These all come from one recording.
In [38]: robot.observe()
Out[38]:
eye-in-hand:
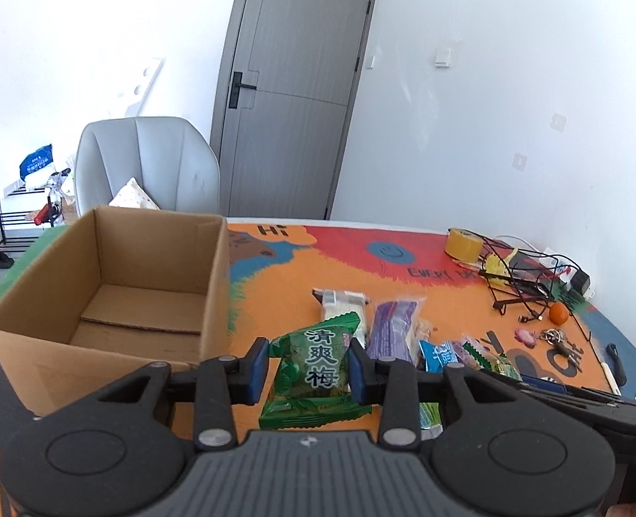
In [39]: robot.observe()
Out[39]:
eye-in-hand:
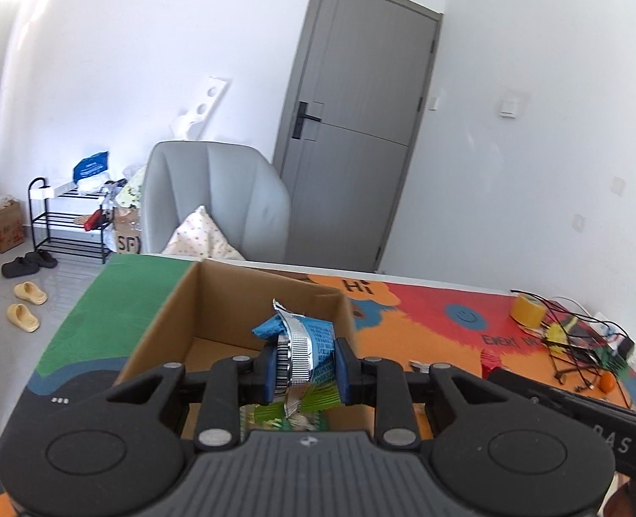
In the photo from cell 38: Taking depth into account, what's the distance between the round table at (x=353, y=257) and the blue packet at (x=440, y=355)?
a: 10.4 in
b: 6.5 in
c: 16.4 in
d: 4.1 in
a: 10.4 in
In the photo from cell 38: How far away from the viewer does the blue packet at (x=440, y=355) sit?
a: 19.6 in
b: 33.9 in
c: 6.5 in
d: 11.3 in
d: 11.3 in
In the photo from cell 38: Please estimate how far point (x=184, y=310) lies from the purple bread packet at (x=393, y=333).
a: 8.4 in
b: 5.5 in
a: 8.4 in
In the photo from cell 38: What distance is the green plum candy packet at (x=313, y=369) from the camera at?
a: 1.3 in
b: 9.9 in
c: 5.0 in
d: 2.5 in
c: 5.0 in
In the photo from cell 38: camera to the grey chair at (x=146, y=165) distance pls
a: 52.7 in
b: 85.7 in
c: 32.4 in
c: 32.4 in
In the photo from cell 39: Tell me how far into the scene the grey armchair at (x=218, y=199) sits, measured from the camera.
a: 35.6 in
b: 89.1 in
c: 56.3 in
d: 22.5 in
a: 35.6 in
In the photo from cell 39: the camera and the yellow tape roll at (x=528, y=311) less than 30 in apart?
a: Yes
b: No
a: Yes
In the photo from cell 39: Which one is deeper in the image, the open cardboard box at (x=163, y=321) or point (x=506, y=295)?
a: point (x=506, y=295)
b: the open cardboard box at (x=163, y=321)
a: point (x=506, y=295)
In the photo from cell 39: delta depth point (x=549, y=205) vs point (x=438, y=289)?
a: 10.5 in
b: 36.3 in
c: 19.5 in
a: 10.5 in
